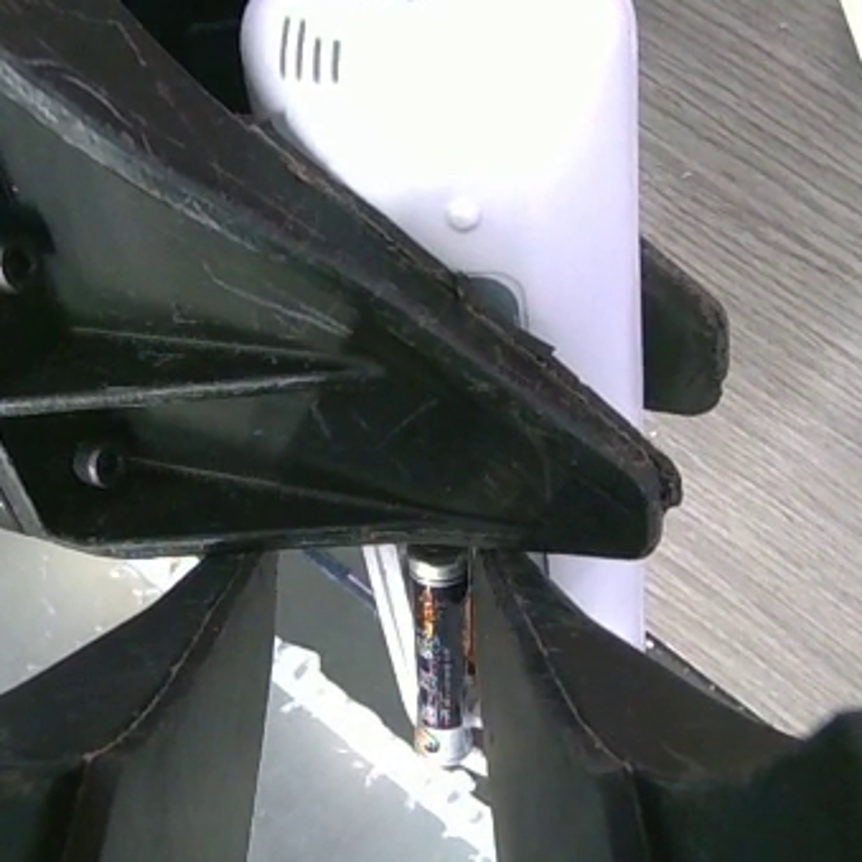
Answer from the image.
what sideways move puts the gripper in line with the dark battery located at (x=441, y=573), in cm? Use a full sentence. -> Compared with the fingertips, the dark battery located at (x=441, y=573) sits off to the side by 1.0 cm to the right.
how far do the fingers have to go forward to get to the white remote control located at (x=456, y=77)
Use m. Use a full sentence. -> The white remote control located at (x=456, y=77) lies ahead of the gripper tips, along the gripper axis, by 0.008 m.
